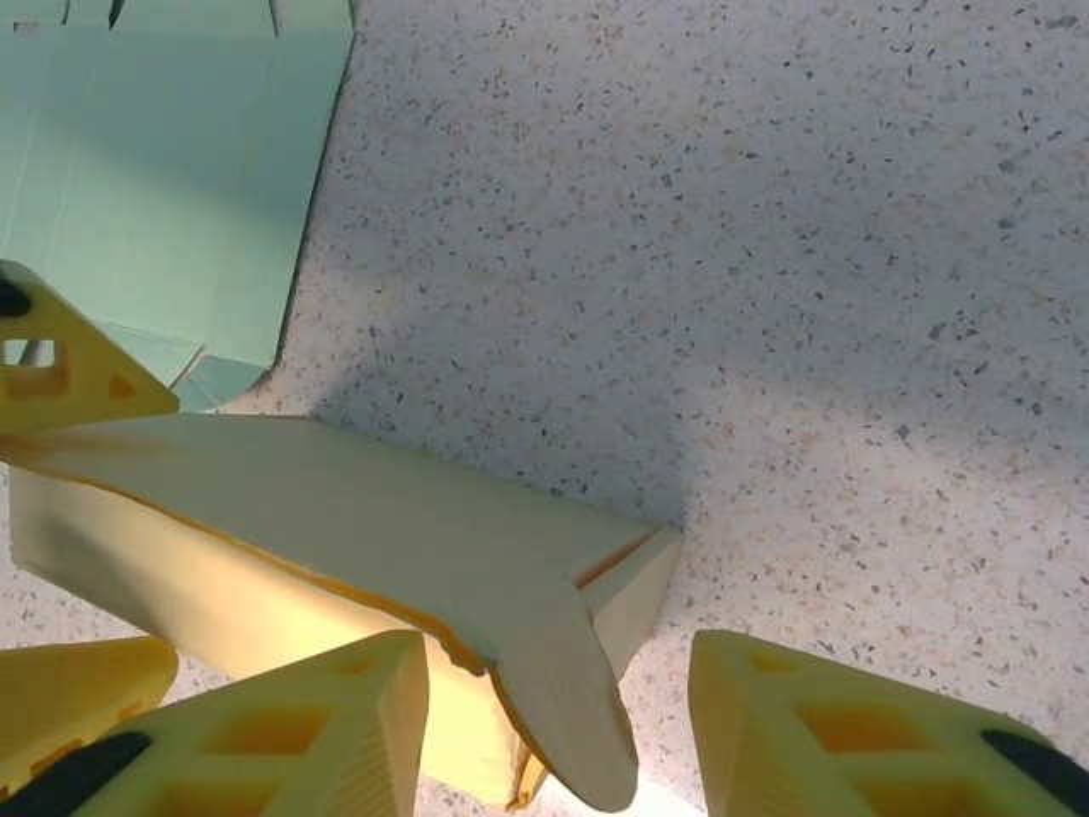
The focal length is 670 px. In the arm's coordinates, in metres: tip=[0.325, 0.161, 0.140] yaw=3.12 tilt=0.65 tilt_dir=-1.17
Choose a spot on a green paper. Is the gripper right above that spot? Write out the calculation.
Green paper: at (164, 131)
Spot straight below the gripper: (597, 631)
Offset right in the image: about -0.227 m
Offset up in the image: about 0.195 m
Image right, in the arm's axes = (cos(yaw), sin(yaw)) = (cos(3.12), sin(3.12)) = (-1.000, 0.022)
Image up, in the arm's axes = (-sin(yaw), cos(yaw)) = (-0.022, -1.000)
Move = offset right * image right + offset up * image up = -0.227 * (-1.000, 0.022) + 0.195 * (-0.022, -1.000) = (0.223, -0.200) m
Target = tip + move = (0.325, 0.161) + (0.223, -0.200) = (0.548, -0.039) m
Distance to move = sqrt(0.223^2 + (-0.200)^2) = 0.300 m
Lined up (within 0.02 m)? 0.300 >= 0.02, so no
